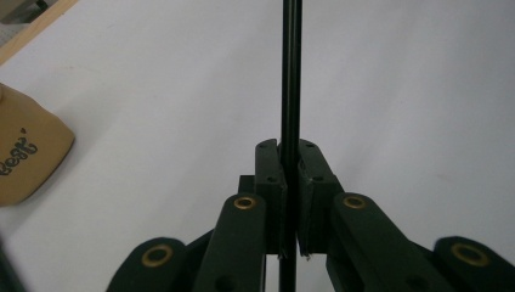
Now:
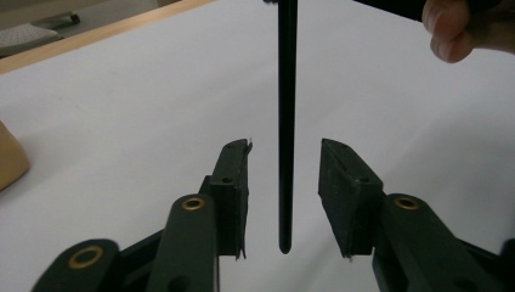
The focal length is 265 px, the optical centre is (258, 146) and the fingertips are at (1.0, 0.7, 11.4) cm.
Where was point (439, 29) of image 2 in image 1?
out of view
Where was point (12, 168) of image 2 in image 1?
[62, 138]
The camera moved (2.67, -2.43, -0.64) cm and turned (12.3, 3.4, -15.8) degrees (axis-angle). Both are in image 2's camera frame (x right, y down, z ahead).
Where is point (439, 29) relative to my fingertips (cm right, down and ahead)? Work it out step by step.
Match in image 1: out of view, so can't triangulate
Estimated depth: about 13.4 cm
Right of the camera: about 9.3 cm
Down from the camera: about -6.0 cm
Offset = (right, down, depth) - fingertips = (9.3, -6.0, 13.4) - (1.0, 0.7, 11.4) = (8.3, -6.7, 2.0) cm
Between the fingers? no
